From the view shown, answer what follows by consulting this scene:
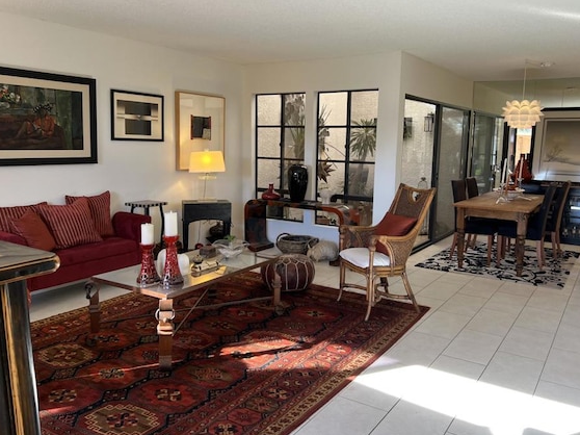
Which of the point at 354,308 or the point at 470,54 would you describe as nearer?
the point at 354,308

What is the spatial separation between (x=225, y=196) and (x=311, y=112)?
161 centimetres

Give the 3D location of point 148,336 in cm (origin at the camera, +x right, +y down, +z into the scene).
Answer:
(-100, 84, 351)

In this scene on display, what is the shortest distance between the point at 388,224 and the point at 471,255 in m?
2.46

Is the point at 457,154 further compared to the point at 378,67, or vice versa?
the point at 457,154

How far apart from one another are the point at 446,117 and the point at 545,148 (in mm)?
1853

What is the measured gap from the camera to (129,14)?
4082 millimetres

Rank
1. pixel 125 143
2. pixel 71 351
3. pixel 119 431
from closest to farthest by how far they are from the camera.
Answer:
pixel 119 431 < pixel 71 351 < pixel 125 143

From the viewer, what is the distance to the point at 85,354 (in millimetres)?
3210

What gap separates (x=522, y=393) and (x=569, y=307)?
1917mm

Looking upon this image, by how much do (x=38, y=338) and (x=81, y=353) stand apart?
0.41m

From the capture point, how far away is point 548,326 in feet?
12.7

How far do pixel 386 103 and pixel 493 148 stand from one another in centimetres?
386

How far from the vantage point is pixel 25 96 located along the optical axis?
4.34 m

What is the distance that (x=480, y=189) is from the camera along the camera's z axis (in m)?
8.59

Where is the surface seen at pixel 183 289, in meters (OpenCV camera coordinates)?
(-0.68, 0.46, 3.16)

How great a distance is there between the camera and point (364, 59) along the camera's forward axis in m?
5.65

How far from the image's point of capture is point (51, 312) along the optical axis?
3929mm

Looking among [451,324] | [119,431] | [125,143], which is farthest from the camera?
[125,143]

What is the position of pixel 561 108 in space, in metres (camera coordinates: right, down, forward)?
(4.06, -1.63, 7.35)

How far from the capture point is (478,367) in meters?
3.13

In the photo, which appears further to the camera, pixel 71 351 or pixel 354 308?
pixel 354 308

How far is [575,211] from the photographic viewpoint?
23.3ft
